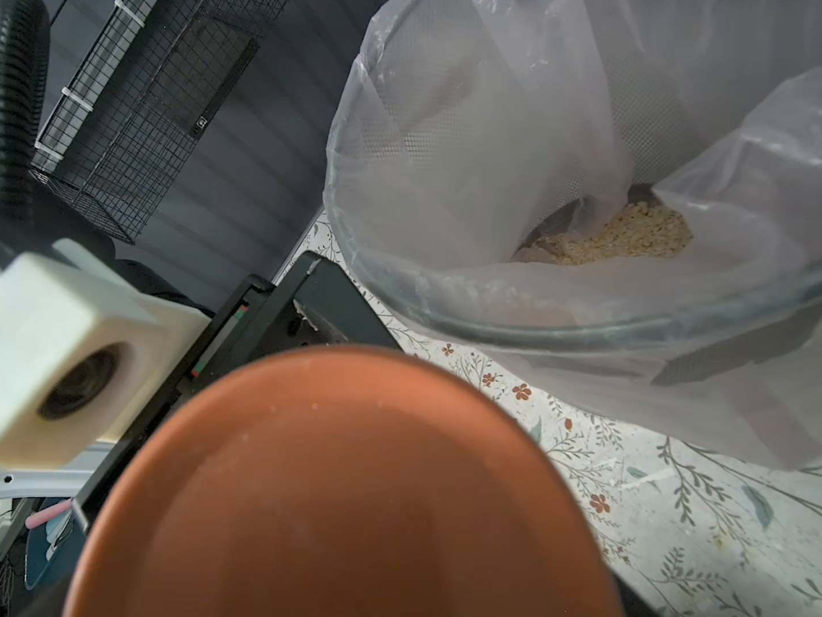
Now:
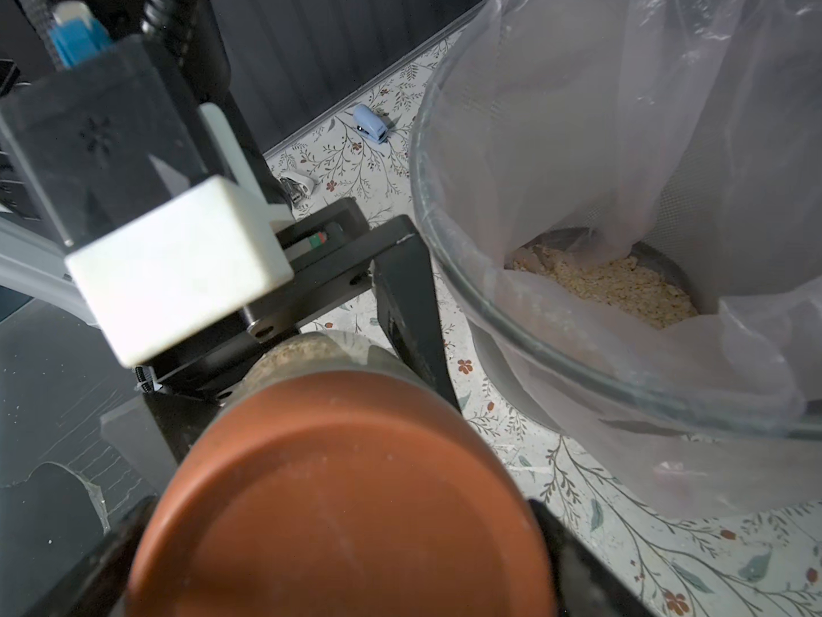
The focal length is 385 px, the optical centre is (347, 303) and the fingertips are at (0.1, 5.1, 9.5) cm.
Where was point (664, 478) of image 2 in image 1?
[764, 422]
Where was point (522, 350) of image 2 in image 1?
[489, 344]
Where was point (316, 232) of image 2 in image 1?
[239, 307]
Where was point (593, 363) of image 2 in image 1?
[549, 321]
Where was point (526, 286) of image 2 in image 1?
[459, 276]
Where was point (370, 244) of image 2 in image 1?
[286, 288]
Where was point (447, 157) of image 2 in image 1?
[370, 202]
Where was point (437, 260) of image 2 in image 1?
[369, 291]
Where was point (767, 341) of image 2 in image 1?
[727, 205]
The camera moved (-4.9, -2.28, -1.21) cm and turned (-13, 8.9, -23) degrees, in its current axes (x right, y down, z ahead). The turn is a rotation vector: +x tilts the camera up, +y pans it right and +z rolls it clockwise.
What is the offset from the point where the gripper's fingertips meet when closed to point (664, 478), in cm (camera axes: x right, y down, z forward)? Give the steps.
Match in image 1: (764, 422)
Lens distortion: small
Without the rotation = (764, 422) rotated by (13, -8.9, 23) degrees = (583, 437)
Parallax in x = 583 − 664 = -81 px
Pixels from centre = 583 − 347 = 236 px
Depth = (focal length × move right − pixels from centre × move ahead) / parallax = (385 × (-4.9) − 236 × (-1.21)) / (-81) = (-1886.5 − (-285.56)) / (-81) = -1600.94 / (-81) = 19.8 cm
Right of the camera ≈ 16.4 cm
Down from the camera ≈ 8.4 cm
From the fingertips = (right, down, depth) − fingertips = (16.4, 8.4, 19.8) − (0.1, 5.1, 9.5) = (16.3, 3.3, 10.3) cm
Between the fingers? no
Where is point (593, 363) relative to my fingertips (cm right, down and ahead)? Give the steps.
Match in image 1: (549, 321)
Lens distortion: small
Without the rotation = (549, 321) rotated by (13, -8.9, 23) degrees = (474, 298)
Parallax in x = 474 − 593 = -119 px
Pixels from centre = 474 − 347 = 127 px
Depth = (focal length × move right − pixels from centre × move ahead) / parallax = (385 × (-4.9) − 127 × (-1.21)) / (-119) = (-1886.5 − (-153.67)) / (-119) = -1732.83 / (-119) = 14.6 cm
Right of the camera ≈ 9.4 cm
Down from the camera ≈ 2.1 cm
From the fingertips = (right, down, depth) − fingertips = (9.4, 2.1, 14.6) − (0.1, 5.1, 9.5) = (9.3, -3.0, 5.1) cm
Between the fingers? no
